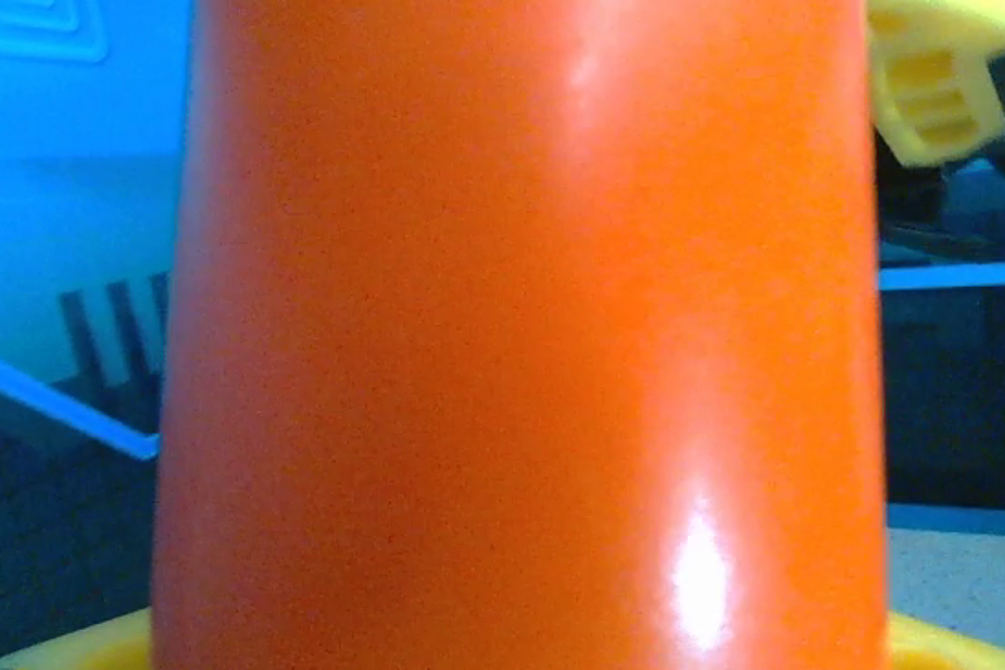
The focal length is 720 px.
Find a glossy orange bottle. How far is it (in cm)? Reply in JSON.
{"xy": [521, 511], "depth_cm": 4.4}
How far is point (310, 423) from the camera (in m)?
0.046
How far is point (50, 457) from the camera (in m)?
0.553
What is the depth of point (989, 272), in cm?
58.8
